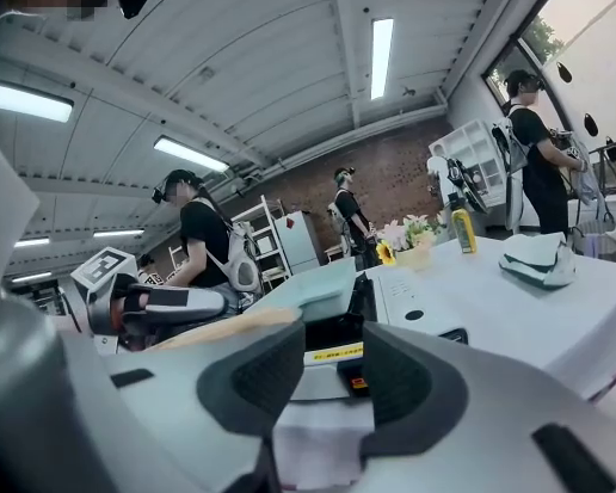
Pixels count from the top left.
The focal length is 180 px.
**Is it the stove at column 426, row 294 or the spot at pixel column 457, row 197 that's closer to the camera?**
the stove at column 426, row 294

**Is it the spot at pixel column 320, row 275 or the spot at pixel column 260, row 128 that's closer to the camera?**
the spot at pixel column 320, row 275

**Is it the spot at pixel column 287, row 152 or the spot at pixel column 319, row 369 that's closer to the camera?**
the spot at pixel column 319, row 369

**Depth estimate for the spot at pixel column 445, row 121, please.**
2.55 m

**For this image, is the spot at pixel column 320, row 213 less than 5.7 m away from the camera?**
yes

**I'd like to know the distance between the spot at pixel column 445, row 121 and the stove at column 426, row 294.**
4.36 m

